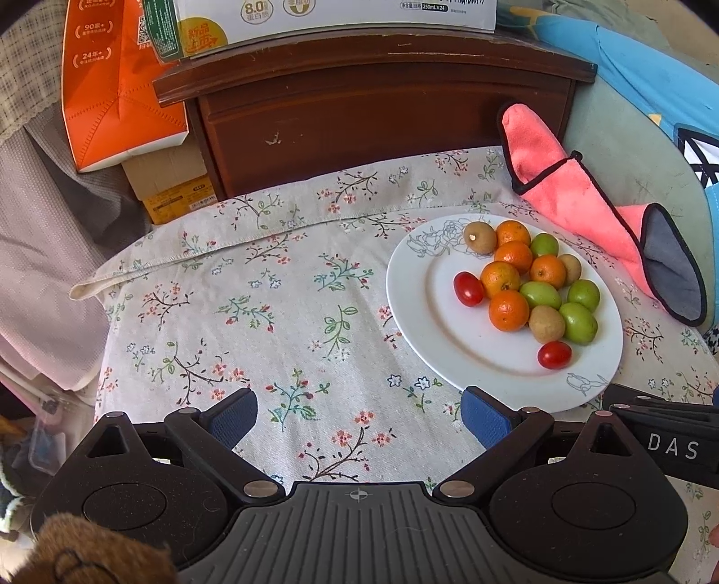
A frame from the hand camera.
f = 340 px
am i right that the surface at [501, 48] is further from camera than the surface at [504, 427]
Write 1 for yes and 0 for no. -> 1
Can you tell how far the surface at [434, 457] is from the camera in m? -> 0.185
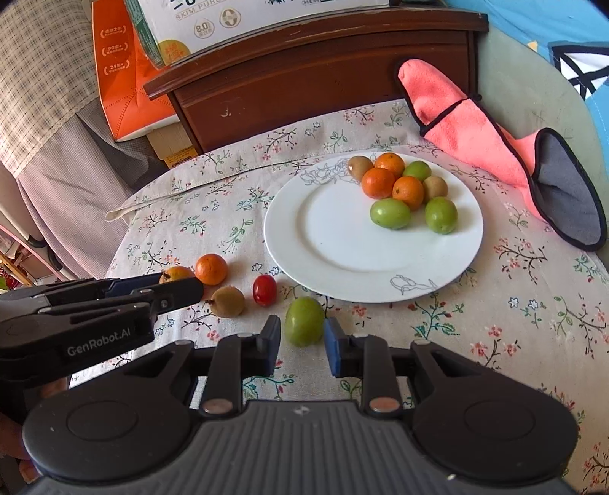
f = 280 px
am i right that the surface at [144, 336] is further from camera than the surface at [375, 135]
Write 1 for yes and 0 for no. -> 0
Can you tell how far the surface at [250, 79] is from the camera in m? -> 0.323
